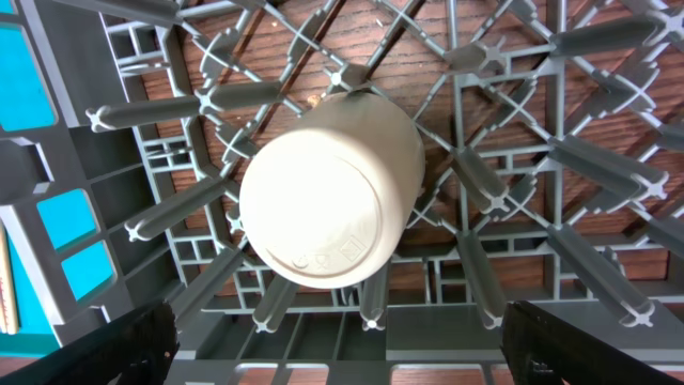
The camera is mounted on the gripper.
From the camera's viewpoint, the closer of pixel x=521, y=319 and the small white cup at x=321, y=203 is pixel x=521, y=319.
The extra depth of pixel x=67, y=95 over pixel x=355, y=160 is 0.08 metres.
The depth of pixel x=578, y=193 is 0.21 metres.
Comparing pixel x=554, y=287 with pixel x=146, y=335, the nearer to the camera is pixel x=146, y=335.
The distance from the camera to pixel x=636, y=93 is 0.17 metres.
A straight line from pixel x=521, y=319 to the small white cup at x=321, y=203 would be 0.06 metres long.
